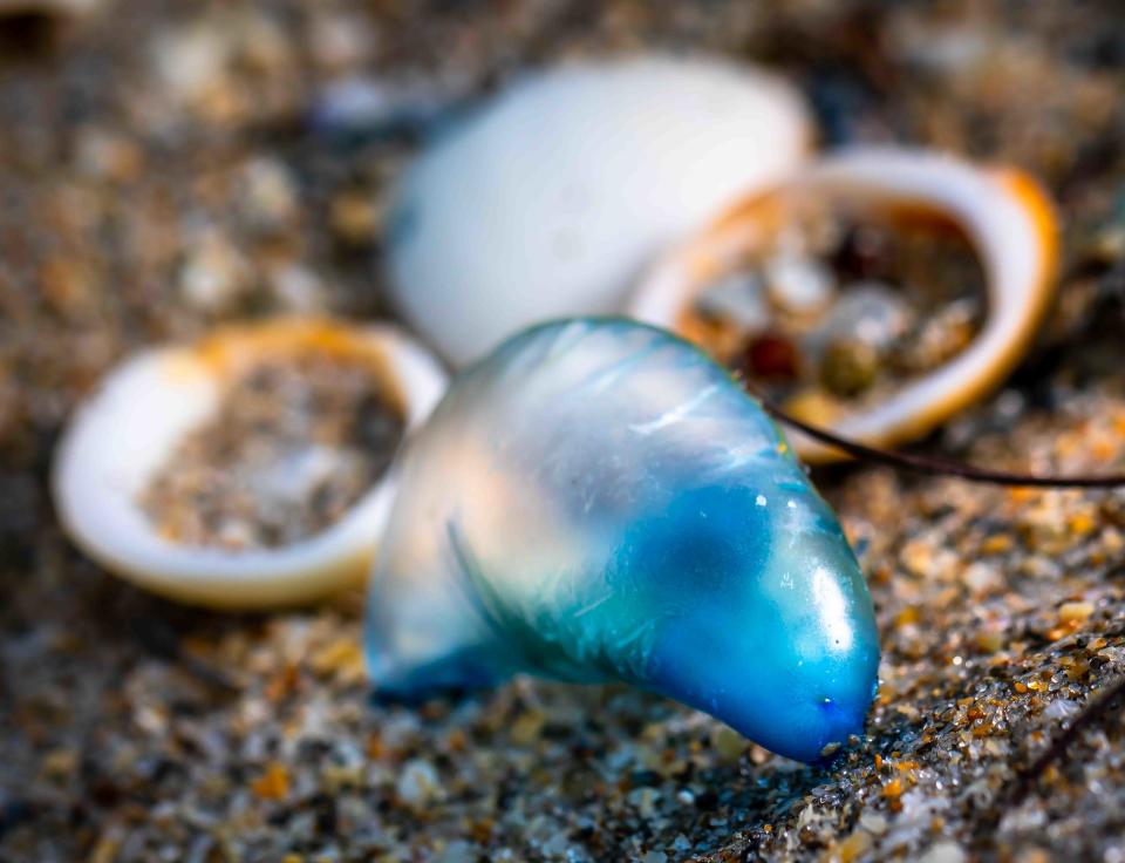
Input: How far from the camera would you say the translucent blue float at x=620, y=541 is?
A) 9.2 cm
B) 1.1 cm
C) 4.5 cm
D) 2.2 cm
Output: A)
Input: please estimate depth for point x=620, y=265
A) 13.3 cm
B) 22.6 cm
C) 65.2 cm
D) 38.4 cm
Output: A)
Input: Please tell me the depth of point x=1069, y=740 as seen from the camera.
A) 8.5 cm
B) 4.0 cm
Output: A)
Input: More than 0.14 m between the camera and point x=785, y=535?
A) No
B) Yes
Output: A)
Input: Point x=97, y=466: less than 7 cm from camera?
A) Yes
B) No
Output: B)
